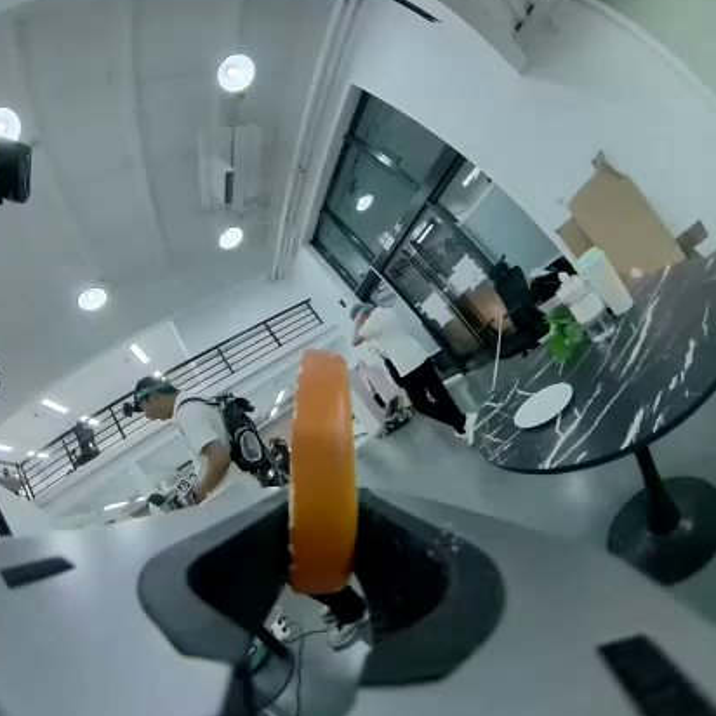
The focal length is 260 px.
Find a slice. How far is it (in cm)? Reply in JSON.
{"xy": [322, 471], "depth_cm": 8.5}
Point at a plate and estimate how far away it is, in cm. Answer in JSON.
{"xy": [544, 405], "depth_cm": 50.1}
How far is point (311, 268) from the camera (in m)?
5.84
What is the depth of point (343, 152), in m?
3.98
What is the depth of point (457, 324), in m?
4.13
